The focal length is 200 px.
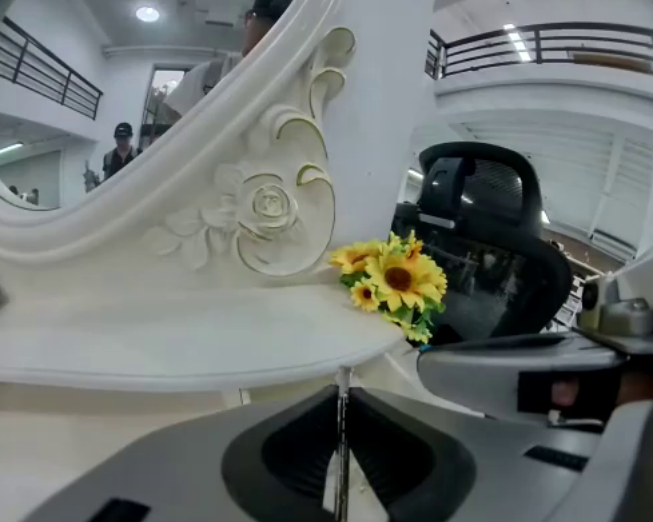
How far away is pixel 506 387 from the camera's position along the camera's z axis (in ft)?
0.190

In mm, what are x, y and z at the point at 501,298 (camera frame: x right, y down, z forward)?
(345, 64, 313)

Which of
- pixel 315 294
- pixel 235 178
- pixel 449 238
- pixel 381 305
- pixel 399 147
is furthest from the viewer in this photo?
pixel 449 238

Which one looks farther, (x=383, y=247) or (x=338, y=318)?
(x=383, y=247)

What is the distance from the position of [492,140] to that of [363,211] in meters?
3.801

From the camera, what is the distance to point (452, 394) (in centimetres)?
8.3

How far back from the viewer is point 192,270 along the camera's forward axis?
7.80 inches

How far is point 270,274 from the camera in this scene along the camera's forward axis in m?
0.236

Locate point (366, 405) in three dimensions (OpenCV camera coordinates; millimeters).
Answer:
(18, 65, 75)

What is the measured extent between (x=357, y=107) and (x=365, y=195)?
13.2 cm

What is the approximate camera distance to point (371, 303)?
8.39 inches

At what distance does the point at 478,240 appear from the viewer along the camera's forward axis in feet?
1.046

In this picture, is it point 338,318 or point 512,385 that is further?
point 338,318

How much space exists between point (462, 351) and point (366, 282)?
134mm

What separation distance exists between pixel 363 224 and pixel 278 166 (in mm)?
171

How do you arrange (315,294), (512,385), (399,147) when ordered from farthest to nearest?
(399,147), (315,294), (512,385)

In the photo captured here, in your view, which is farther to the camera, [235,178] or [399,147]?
[399,147]

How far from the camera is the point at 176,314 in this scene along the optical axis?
164mm

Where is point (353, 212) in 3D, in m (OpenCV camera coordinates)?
(0.041, -0.076, 0.314)

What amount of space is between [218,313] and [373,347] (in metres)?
0.151

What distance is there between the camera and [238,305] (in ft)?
0.653

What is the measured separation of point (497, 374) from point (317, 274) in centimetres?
22.7

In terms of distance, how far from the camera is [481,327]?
360mm
